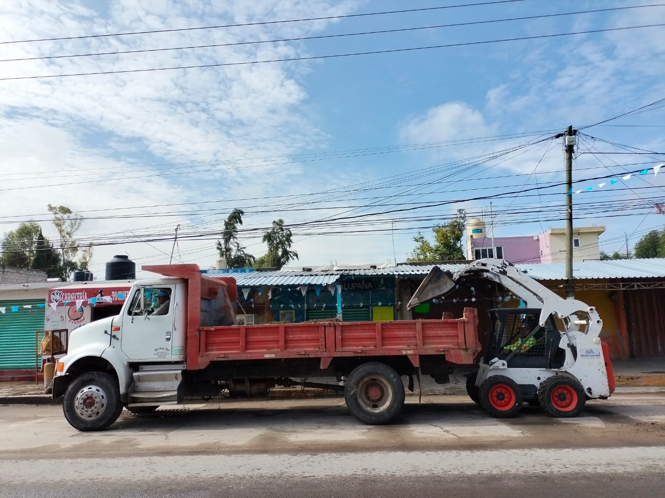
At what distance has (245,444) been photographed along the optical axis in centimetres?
675

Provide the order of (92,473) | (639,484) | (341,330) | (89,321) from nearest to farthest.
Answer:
(639,484) < (92,473) < (341,330) < (89,321)

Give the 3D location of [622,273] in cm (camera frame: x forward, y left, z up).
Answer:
(1445, -911, -76)

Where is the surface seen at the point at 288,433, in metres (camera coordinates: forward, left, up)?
(7.39, 0.70, -2.97)

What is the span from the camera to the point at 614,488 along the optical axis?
460 centimetres

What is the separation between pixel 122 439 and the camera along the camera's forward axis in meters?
7.33

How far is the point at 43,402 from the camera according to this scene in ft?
39.2

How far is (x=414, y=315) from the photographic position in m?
15.7

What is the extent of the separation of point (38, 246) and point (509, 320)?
3489 centimetres

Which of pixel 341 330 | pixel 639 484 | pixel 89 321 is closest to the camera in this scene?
pixel 639 484

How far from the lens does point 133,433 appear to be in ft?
25.6

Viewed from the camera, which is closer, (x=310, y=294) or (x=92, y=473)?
(x=92, y=473)

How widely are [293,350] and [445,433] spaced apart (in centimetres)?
282

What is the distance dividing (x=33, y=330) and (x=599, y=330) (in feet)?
52.8

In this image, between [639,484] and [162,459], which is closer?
[639,484]

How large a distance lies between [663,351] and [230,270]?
15904 mm

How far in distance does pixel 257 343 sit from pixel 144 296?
2.27m

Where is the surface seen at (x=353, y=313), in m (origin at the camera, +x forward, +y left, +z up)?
(15.77, -0.70, -2.20)

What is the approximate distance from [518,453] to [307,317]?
1039 centimetres

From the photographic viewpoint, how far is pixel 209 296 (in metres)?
8.89

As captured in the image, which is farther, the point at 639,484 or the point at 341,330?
the point at 341,330

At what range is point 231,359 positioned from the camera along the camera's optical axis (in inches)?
316

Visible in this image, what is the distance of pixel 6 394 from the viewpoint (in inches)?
489
